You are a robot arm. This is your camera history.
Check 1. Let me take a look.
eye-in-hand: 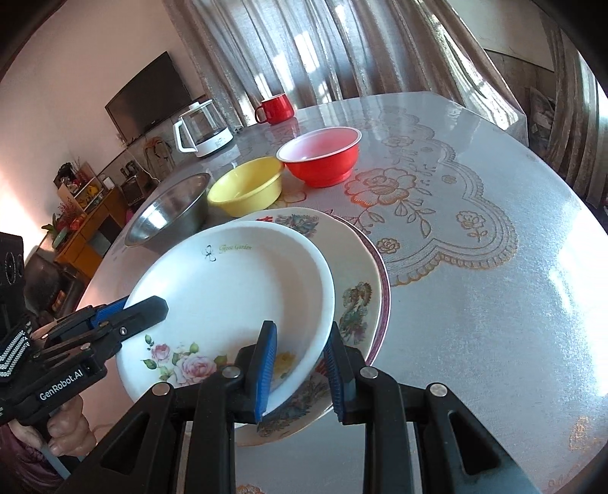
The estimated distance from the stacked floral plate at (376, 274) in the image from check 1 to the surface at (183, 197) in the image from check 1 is thirty-five centimetres.
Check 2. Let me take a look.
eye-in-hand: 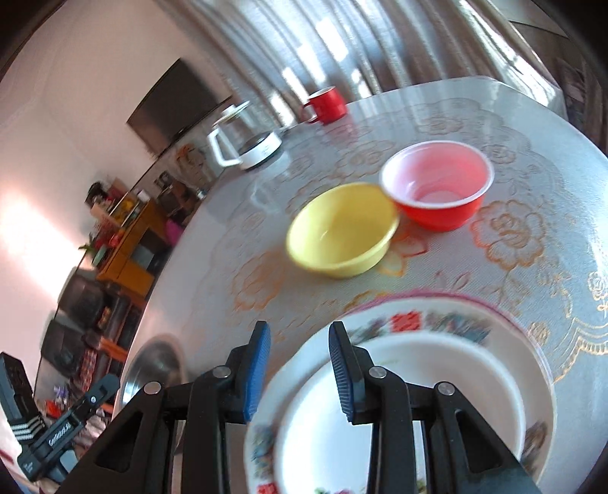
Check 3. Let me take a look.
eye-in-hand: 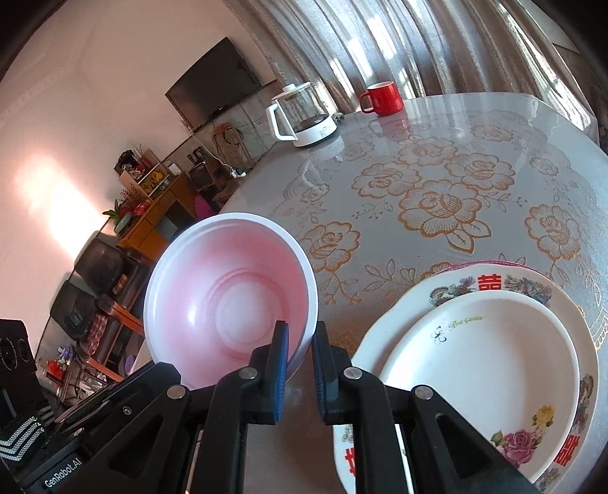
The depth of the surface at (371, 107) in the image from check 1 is fifty centimetres.
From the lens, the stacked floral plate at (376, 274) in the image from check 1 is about fourteen centimetres away.
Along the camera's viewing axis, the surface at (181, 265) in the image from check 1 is eighteen centimetres out.
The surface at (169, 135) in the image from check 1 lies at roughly one hundred seventy-six centimetres from the camera.
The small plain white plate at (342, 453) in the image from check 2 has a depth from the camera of thirteen centimetres.
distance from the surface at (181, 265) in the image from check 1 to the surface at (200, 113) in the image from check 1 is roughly sixty-two centimetres
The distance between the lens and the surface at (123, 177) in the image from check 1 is two hundred seven centimetres.
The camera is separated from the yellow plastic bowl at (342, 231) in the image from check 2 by twenty-six centimetres.
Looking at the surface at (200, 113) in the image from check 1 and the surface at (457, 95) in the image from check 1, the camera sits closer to the surface at (200, 113) in the image from check 1.
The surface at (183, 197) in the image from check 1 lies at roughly thirty-five centimetres from the camera.
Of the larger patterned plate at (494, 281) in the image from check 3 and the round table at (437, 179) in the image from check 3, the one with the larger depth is the round table.
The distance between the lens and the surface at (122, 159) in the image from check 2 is two hundred three centimetres.
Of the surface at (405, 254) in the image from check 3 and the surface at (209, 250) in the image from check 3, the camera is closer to the surface at (209, 250) in the image from check 3.
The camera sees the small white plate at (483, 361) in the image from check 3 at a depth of twelve centimetres.
